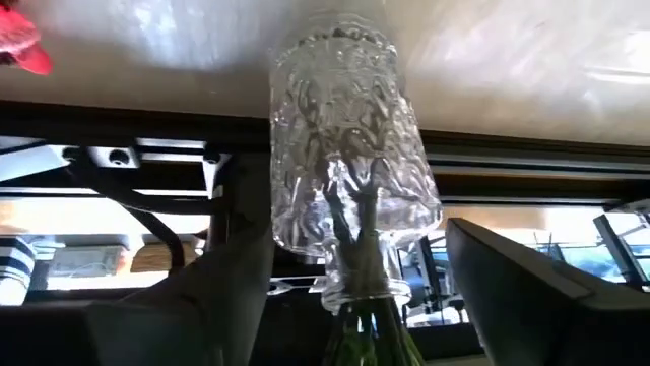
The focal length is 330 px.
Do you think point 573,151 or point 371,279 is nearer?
point 371,279

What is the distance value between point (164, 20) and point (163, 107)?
0.054 m

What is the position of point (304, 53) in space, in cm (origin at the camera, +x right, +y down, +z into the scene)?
(-0.8, -5.2, 13.3)

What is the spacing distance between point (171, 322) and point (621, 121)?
0.894 feet

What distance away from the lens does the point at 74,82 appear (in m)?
0.153

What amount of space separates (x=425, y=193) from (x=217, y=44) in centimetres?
10.7

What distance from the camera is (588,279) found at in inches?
2.57

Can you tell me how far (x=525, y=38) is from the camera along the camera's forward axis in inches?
5.77

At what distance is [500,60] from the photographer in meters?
0.156

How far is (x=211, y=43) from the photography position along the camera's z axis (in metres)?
0.142

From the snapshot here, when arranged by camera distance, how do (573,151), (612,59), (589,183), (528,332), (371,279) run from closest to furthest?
(528,332), (371,279), (612,59), (573,151), (589,183)

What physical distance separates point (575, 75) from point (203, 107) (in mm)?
196

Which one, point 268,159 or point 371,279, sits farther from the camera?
point 268,159

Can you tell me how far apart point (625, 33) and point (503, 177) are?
0.126 meters

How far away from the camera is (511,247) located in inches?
3.21

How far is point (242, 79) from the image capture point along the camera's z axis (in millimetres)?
161

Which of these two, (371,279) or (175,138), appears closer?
(371,279)

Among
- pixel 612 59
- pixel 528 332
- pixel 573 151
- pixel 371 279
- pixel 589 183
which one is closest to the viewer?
pixel 528 332

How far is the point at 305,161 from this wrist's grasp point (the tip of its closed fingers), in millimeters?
30

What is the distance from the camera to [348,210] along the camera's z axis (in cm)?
10.1

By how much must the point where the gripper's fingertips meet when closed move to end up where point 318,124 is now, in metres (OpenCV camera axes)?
(-0.012, -0.038, 0.006)

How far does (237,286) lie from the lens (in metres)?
0.074

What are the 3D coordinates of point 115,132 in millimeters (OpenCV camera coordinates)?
(-108, -25, 168)

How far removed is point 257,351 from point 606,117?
0.240 metres

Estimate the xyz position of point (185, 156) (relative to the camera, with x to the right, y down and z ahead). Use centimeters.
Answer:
(-7.9, -1.4, 18.6)

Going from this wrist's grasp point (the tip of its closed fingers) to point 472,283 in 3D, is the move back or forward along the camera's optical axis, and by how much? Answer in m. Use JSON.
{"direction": "back", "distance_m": 0.020}

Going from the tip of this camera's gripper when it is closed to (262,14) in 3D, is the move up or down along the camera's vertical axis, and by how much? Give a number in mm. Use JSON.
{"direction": "up", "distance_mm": 86}
